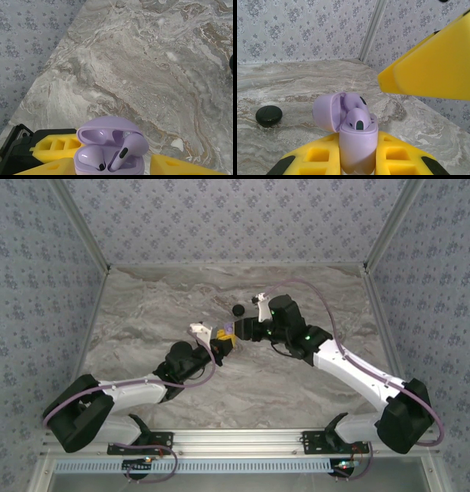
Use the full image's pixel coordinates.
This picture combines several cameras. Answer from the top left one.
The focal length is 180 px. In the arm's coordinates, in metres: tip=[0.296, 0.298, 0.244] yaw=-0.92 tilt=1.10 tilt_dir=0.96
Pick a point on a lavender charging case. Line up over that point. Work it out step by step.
Lavender charging case: at (109, 169)
Spot straight below the gripper: (136, 172)
Offset right in the picture ≈ -0.016 m
Offset up in the picture ≈ 0.002 m
Picture right, in the arm's axes = (cos(yaw), sin(yaw)) = (cos(-0.92), sin(-0.92)) = (0.606, -0.796)
Picture up, in the arm's axes = (-sin(yaw), cos(yaw)) = (0.796, 0.606)
Move = offset right · picture right + offset up · picture up = -0.016 · (0.606, -0.796) + 0.002 · (0.796, 0.606) = (-0.008, 0.014) m
Target = tip + move = (0.296, 0.298) + (-0.008, 0.014) = (0.288, 0.312) m
Length of the move = √((-0.008)² + 0.014²) = 0.016 m
Lined up already (within 0.02 m)? 0.016 < 0.02, so yes
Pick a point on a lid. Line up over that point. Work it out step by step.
Lid: at (109, 130)
Spot straight below the gripper: (136, 172)
Offset right in the picture ≈ -0.012 m
Offset up in the picture ≈ 0.027 m
Picture right, in the arm's axes = (cos(yaw), sin(yaw)) = (cos(-0.92), sin(-0.92)) = (0.606, -0.796)
Picture up, in the arm's axes = (-sin(yaw), cos(yaw)) = (0.796, 0.606)
Move = offset right · picture right + offset up · picture up = -0.012 · (0.606, -0.796) + 0.027 · (0.796, 0.606) = (0.014, 0.026) m
Target = tip + move = (0.296, 0.298) + (0.014, 0.026) = (0.310, 0.324) m
Length of the move = √(0.014² + 0.026²) = 0.030 m
Lined up already (within 0.02 m)? 0.030 ≥ 0.02, so no
